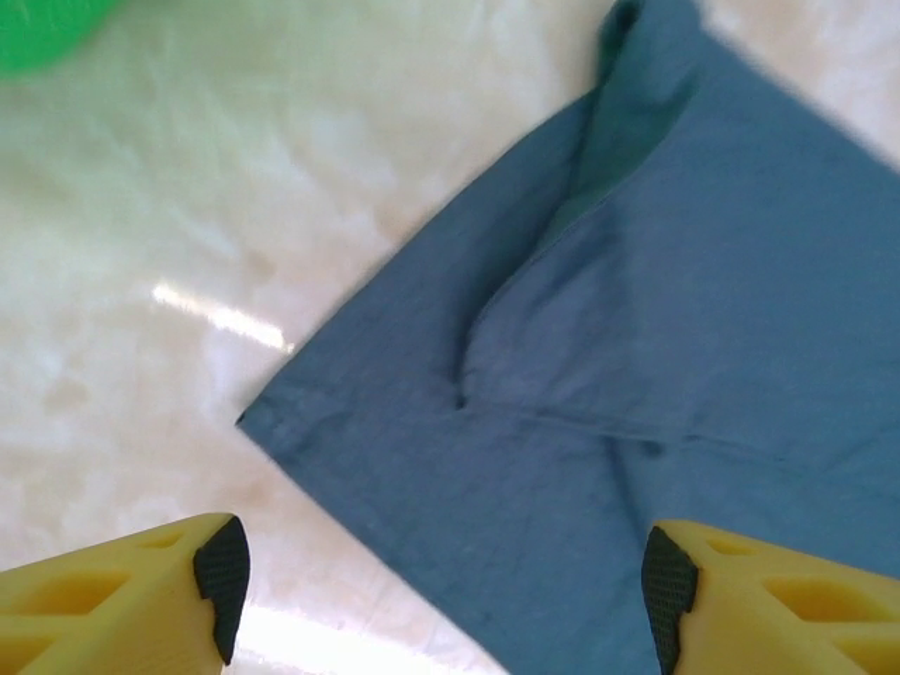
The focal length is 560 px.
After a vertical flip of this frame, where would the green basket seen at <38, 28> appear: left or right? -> Left
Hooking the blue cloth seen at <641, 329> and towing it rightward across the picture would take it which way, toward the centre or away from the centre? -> Away from the centre
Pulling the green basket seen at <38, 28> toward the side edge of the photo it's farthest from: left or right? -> Right
